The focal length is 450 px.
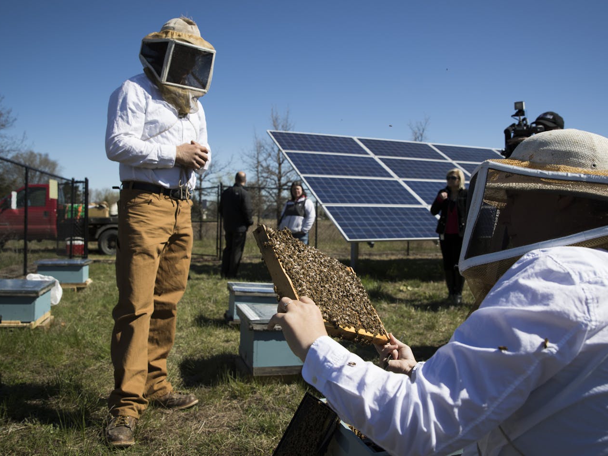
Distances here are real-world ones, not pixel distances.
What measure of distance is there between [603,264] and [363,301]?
124 cm

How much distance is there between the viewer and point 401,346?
1.91m

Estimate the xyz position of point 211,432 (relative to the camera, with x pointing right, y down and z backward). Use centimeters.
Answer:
(-62, 137, -304)

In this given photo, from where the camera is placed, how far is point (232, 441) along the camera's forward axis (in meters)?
2.91

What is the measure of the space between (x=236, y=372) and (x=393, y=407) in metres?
3.26

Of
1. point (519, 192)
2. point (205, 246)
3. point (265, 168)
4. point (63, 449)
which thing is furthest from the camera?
point (265, 168)

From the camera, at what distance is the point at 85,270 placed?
7800 mm

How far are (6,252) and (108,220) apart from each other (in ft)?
9.65

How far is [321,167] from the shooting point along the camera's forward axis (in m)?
10.4

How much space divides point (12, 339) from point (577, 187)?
203 inches

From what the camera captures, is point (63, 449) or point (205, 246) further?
point (205, 246)

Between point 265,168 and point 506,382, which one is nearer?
point 506,382

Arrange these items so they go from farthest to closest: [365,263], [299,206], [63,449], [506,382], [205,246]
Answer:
[205,246]
[365,263]
[299,206]
[63,449]
[506,382]

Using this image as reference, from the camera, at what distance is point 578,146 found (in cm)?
126

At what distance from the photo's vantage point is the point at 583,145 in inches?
49.6

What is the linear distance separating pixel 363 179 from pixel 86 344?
7.36 m

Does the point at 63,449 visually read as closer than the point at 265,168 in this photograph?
Yes

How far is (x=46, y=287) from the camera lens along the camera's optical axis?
5.37 meters

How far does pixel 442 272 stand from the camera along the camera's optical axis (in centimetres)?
1059

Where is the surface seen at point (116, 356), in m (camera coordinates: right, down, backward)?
(-1.19, 0.82, -2.86)

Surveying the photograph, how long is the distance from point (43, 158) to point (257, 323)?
59.1 meters

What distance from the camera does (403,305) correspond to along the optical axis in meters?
7.03

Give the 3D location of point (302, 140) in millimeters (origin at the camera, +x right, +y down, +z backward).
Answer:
(-45, -2259, -11735)
